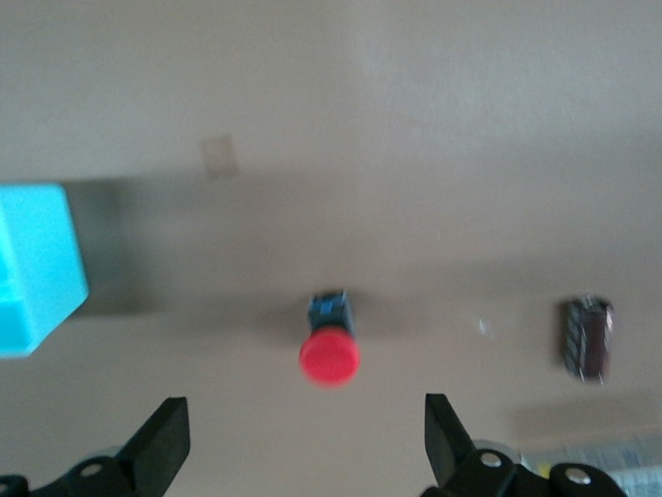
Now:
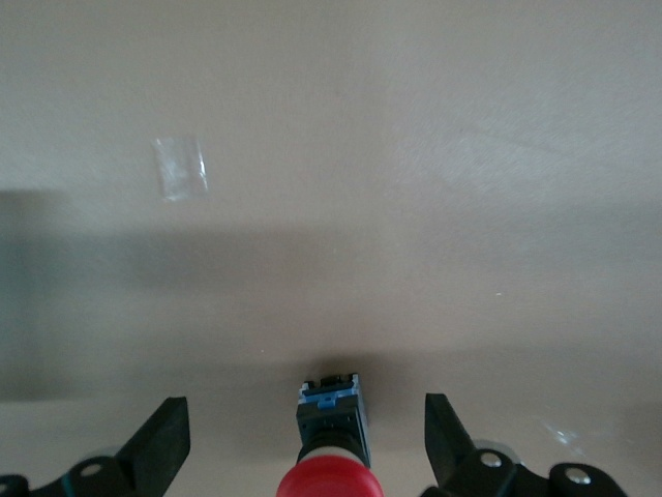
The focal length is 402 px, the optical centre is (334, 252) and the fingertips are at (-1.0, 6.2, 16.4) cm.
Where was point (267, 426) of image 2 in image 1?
[288, 328]
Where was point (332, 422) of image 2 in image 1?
[330, 320]
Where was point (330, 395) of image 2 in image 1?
[327, 304]
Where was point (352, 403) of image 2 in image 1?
[342, 309]
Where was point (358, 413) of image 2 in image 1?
[346, 314]
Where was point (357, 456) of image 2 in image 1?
[346, 334]
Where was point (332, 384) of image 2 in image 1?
[329, 296]
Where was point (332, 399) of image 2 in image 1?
[328, 308]
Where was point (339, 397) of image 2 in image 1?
[333, 306]
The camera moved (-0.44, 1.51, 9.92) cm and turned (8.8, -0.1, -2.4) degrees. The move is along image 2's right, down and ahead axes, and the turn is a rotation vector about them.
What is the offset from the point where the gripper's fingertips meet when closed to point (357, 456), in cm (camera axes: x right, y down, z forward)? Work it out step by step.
Match in image 1: (346, 334)
Lens distortion: small
Corrected for the turn = (346, 334) rotated by (-8.8, 0.1, 2.4) degrees = (342, 401)
Shift in y = 401 − 456 = -55 px
Pixels from centre = 401 − 252 = 149 px
Depth = (focal length × move down − pixels from centre × move ahead) / shift = (402 × 1.51 − 149 × 9.92) / (-55) = (607.02 − 1478.08) / (-55) = -871.06 / (-55) = 15.8 cm
Right of the camera = (x − centre x) × depth / focal length = (357 − 334) × 15.8 / 402 = 0.9 cm
Down from the camera = (y − centre y) × depth / focal length = (456 − 252) × 15.8 / 402 = 8.0 cm
Offset = (right, down, depth) − fingertips = (0.9, 8.0, 15.8) − (-1.0, 6.2, 16.4) = (1.9, 1.8, -0.6) cm
Between the fingers? no
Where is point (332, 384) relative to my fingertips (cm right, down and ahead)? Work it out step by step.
Match in image 1: (329, 296)
Lens distortion: small, but the parallax is too slight for a reliable depth
Depth ≈ 20.2 cm
Right of the camera = (x − centre x) × depth / focal length = (332 − 334) × 20.2 / 402 = -0.1 cm
Down from the camera = (y − centre y) × depth / focal length = (384 − 252) × 20.2 / 402 = 6.6 cm
Offset = (right, down, depth) − fingertips = (-0.1, 6.6, 20.2) − (-1.0, 6.2, 16.4) = (0.9, 0.4, 3.8) cm
Between the fingers? no
